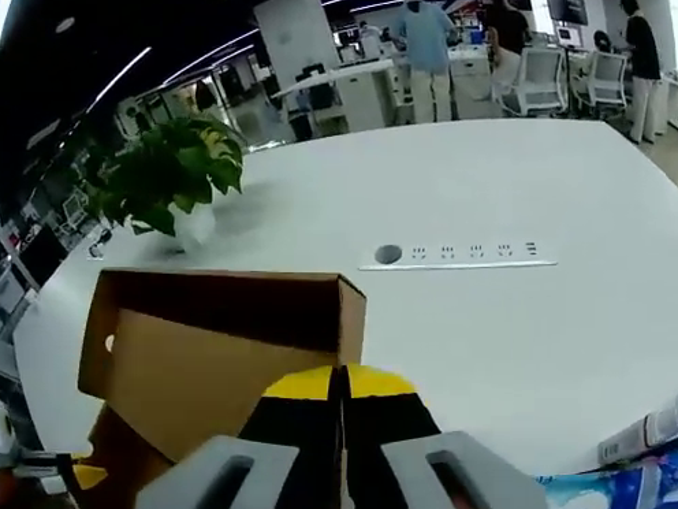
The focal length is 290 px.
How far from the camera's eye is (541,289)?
0.950 ft

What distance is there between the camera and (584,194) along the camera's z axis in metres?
0.372

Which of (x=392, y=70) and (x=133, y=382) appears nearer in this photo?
(x=133, y=382)

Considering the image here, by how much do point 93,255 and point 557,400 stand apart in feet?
4.494

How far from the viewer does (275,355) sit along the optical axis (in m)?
0.170

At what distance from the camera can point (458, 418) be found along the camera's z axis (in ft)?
0.734

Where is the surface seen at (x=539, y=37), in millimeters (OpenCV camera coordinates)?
(2083, -2199, 1764)

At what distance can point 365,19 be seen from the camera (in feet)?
14.418

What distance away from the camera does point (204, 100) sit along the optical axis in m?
4.788

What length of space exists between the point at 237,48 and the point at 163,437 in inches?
243.49

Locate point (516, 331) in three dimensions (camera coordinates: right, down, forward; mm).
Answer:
(194, 88, 266)

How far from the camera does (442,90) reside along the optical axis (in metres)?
2.129

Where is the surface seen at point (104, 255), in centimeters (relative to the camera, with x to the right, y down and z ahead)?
(-87.0, 1.6, 80.8)

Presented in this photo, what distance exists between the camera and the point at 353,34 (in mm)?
4422

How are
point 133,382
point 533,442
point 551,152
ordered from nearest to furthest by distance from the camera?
point 533,442, point 133,382, point 551,152

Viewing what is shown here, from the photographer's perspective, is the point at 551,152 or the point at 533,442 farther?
the point at 551,152

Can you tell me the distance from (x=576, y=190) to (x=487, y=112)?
8.094ft

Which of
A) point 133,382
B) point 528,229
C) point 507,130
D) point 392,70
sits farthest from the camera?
point 392,70

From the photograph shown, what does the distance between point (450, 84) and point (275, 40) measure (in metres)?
3.907

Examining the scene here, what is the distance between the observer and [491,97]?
7.056 feet

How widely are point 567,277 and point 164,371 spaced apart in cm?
45.6

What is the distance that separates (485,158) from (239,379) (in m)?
0.616

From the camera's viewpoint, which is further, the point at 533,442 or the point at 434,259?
the point at 434,259
